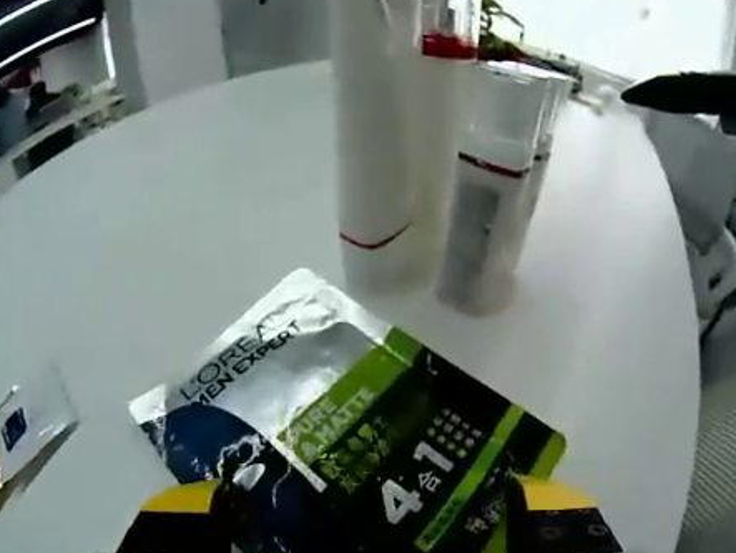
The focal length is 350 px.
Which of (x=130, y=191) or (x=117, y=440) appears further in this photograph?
(x=130, y=191)

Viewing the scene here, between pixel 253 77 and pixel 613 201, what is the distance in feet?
3.225

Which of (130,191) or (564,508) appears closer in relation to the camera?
(564,508)

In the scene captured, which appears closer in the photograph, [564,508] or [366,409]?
[564,508]

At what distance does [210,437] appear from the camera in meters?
0.120

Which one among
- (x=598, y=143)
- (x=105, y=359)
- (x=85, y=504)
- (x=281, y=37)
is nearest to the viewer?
(x=85, y=504)

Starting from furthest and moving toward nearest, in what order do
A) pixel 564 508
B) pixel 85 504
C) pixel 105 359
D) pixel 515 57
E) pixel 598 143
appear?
1. pixel 515 57
2. pixel 598 143
3. pixel 105 359
4. pixel 85 504
5. pixel 564 508

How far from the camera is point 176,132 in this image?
1.593ft

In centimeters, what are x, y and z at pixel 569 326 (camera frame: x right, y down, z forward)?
(11.4, 2.4, 17.5)

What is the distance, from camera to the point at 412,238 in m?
0.176

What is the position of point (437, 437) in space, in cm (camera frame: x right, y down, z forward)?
(2.8, 6.1, 12.3)

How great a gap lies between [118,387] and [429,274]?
18.1cm

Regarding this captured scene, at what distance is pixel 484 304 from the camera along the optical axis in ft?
0.564

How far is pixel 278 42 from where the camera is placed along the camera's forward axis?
2.447m

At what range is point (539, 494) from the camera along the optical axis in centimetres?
7.7

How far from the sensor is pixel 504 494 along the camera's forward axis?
10.5 centimetres

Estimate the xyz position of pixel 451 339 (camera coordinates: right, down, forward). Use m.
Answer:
(0.041, 0.030, 0.167)

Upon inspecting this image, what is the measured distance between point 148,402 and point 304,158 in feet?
0.895

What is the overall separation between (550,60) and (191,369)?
160.3cm

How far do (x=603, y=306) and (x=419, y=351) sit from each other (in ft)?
0.439

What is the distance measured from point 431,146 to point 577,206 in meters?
0.212

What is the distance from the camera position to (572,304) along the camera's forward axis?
18.8 cm

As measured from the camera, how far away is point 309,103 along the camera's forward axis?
53.9 cm
